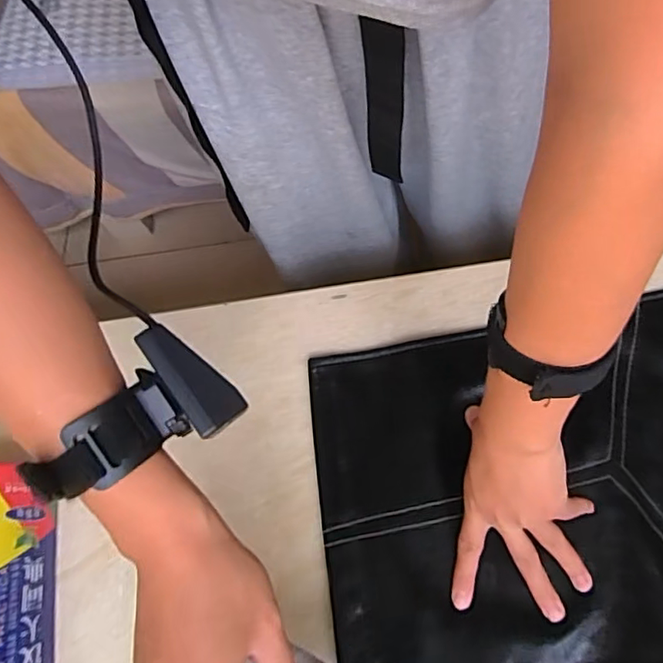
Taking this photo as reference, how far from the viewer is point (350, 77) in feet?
1.38

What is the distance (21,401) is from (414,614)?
0.29 metres

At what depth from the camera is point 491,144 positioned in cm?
54.0

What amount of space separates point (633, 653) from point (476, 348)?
0.762 ft

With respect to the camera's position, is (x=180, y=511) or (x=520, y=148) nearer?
(x=180, y=511)

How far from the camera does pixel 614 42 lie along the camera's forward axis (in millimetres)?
136

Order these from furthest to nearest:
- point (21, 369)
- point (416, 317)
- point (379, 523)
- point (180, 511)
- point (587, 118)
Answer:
point (416, 317) → point (379, 523) → point (180, 511) → point (21, 369) → point (587, 118)

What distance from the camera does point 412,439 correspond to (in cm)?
45.9

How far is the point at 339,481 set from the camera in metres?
0.45

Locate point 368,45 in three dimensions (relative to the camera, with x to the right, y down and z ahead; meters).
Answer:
(0.027, -0.202, 0.364)

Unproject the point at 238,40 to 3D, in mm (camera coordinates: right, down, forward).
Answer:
(-65, -211, 388)

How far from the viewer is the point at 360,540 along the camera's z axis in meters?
0.43

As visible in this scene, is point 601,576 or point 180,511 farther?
point 601,576

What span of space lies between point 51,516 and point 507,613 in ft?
1.12

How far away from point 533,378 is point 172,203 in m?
1.10

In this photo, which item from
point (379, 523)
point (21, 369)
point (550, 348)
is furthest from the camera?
point (379, 523)

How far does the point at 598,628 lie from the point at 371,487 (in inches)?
7.18

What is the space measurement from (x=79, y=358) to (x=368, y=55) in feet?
0.87

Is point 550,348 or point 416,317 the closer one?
point 550,348

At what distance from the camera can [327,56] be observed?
36.6cm

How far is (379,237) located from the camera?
623 mm

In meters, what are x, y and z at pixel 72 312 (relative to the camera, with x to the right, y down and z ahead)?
(-0.126, -0.013, 0.305)

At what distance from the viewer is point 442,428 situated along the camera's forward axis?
18.10 inches
